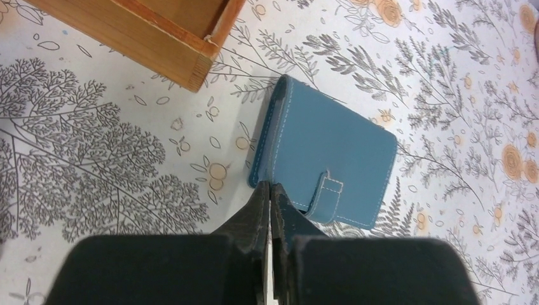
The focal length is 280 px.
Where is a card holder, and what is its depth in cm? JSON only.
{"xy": [326, 152], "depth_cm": 17.1}
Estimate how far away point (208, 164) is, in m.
0.166
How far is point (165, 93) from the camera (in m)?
0.160
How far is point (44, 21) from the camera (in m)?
0.139
